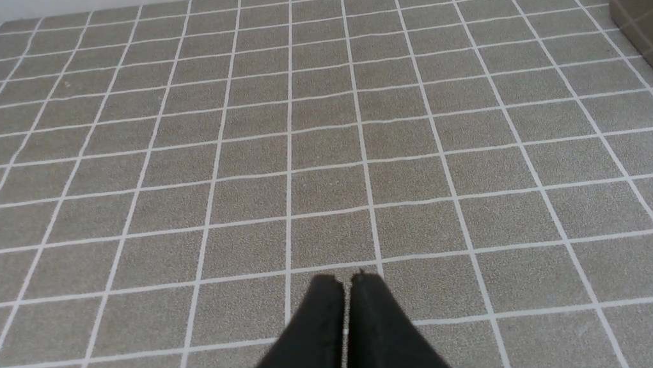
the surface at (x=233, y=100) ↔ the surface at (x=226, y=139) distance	44 mm
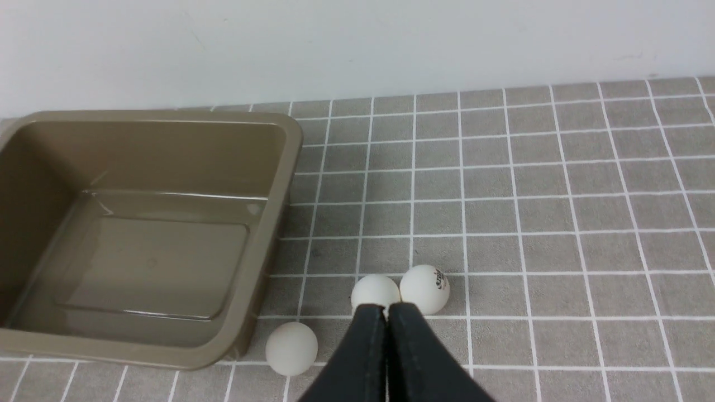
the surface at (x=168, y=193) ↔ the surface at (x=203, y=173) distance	55 mm
